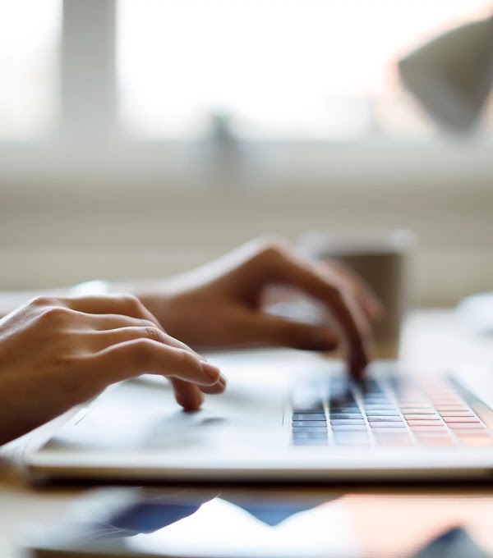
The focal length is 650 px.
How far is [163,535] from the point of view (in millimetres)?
287

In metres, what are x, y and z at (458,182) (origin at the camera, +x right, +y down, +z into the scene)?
(0.45, -0.21, 1.40)

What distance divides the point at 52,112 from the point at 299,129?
1.92ft

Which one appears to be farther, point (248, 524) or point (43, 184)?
point (43, 184)

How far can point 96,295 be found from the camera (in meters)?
0.50

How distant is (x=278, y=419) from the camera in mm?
436

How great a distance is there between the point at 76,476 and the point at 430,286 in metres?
1.03

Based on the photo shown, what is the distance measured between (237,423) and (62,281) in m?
0.95

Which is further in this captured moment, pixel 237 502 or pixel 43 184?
pixel 43 184

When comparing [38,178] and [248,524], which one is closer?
[248,524]

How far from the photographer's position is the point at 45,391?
396 mm

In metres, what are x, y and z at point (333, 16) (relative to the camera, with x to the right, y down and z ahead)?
(0.20, -0.61, 1.52)

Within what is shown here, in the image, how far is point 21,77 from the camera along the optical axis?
5.13 feet

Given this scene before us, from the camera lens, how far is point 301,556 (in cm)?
27

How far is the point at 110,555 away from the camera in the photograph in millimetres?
268

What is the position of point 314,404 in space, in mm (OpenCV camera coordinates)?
(51, 94, 490)

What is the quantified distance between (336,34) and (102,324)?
126 cm

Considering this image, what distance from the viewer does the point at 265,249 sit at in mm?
717

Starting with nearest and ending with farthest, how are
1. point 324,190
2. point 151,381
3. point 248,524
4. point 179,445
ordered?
point 248,524 < point 179,445 < point 151,381 < point 324,190

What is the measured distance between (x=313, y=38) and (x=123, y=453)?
136 centimetres

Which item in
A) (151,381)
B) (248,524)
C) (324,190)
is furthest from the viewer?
(324,190)

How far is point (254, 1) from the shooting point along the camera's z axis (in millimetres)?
1536

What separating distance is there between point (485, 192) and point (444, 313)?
0.39 m
